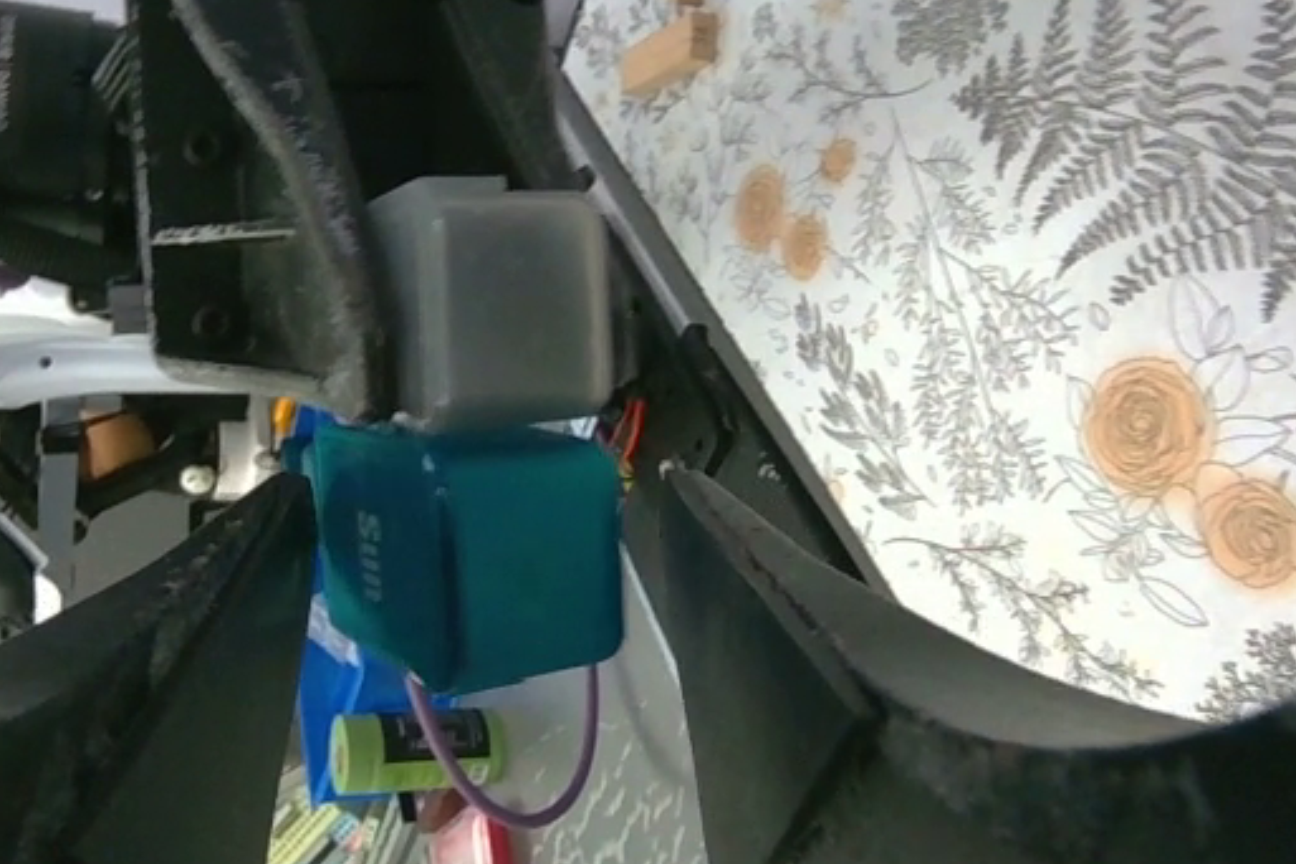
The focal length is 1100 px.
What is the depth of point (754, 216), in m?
0.500
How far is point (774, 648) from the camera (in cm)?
8.4
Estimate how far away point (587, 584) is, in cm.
12.4
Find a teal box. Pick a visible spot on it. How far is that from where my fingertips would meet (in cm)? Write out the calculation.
Where the fingertips would meet: pixel (486, 483), depth ≈ 14.9 cm
Teal box: pixel (471, 519), depth ≈ 11.9 cm
Forward = object depth - fingertip depth = 11.9 - 14.9 = -3.0 cm
Right of the fingertips ≈ -0.2 cm
Down from the fingertips ≈ 0.0 cm
Distance = √(forward² + right² + down²) = √((-3.0)² + (-0.2)² + 0.0²) = 3.0 cm
